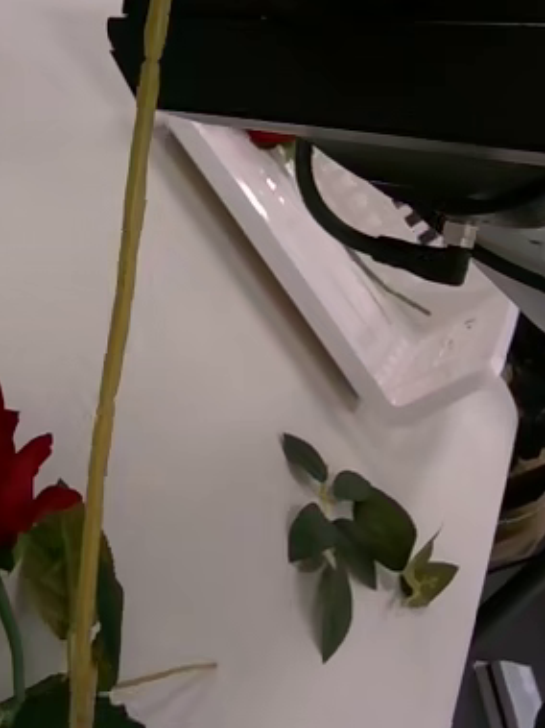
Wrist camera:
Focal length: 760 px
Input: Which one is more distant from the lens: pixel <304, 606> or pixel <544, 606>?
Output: pixel <544, 606>
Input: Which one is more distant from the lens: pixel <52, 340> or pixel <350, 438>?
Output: pixel <350, 438>
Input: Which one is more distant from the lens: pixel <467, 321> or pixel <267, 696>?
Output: pixel <467, 321>
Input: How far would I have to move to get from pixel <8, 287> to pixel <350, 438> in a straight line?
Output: about 325 millimetres
